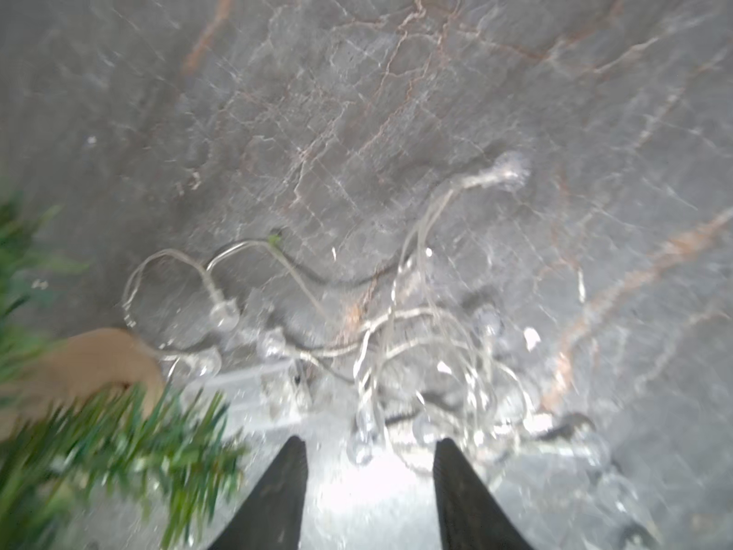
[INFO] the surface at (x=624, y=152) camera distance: 13.9 cm
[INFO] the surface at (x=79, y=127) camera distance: 20.3 cm
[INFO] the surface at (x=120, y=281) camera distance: 21.2 cm
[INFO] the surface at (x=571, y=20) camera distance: 13.7 cm
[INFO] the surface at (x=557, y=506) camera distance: 16.5 cm
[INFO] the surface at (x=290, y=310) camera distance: 18.6 cm
